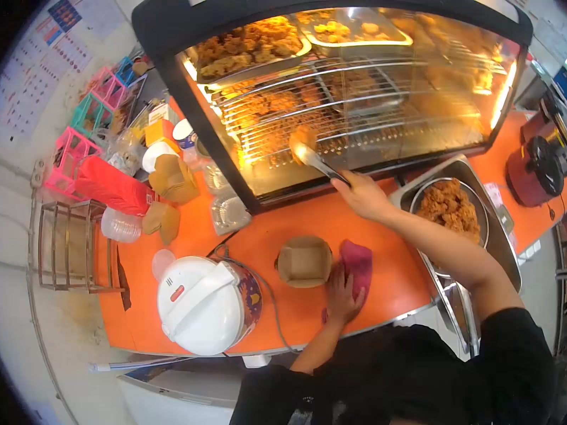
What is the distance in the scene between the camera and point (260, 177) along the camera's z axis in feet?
1.983

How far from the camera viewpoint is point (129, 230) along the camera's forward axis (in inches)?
29.18

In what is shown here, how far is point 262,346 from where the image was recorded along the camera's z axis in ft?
2.763

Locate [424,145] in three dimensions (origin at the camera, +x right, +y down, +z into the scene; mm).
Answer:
(414, -206, 527)

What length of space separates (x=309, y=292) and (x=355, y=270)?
0.154 meters

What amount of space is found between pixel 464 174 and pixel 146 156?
113.8 cm

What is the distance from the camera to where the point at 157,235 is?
0.779m

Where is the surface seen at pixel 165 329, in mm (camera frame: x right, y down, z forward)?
(-293, 277, 417)

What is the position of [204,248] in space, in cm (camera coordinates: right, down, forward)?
(-29.1, 12.9, 75.4)

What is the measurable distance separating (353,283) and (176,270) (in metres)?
0.476

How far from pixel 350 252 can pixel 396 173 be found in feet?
0.996

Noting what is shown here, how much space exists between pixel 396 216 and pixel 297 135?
278 millimetres

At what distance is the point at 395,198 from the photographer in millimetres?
497

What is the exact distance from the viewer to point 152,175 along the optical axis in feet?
2.036

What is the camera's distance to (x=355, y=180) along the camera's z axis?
0.400 metres

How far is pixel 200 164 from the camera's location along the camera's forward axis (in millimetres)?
776

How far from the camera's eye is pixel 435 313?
0.518 m
